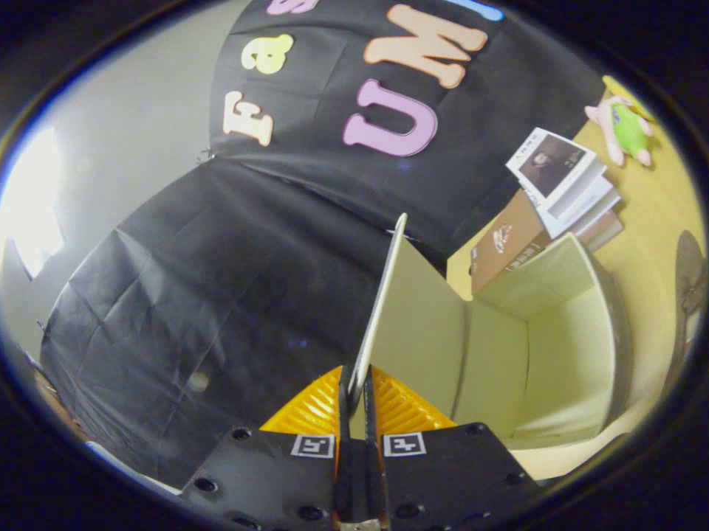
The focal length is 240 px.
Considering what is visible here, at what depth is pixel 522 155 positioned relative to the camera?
455 millimetres

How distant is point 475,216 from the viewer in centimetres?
91.6

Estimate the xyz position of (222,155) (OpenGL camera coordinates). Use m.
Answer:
(-0.747, 0.726, -1.092)

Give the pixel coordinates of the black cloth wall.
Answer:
[190,295]

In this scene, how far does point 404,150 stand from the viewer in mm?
803

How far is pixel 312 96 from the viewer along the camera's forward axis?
2.290ft

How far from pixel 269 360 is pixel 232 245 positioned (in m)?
0.480

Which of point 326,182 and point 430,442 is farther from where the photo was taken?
point 326,182

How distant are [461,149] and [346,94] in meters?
0.471

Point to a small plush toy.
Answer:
[622, 129]

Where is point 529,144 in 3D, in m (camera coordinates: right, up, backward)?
(0.453, 0.372, -0.430)

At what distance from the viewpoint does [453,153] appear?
2.418 feet

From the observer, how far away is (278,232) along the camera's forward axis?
901mm

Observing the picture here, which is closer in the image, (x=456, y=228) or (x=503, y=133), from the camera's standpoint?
(x=503, y=133)

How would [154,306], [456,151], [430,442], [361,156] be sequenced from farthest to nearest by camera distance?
[361,156] > [456,151] > [154,306] > [430,442]

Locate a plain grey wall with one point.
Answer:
[124, 140]

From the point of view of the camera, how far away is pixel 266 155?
1.026 meters

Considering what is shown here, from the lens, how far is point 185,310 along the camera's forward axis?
600mm

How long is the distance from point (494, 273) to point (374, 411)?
1.751 ft

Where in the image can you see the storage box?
[567, 354]

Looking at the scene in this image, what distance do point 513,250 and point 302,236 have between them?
736 millimetres
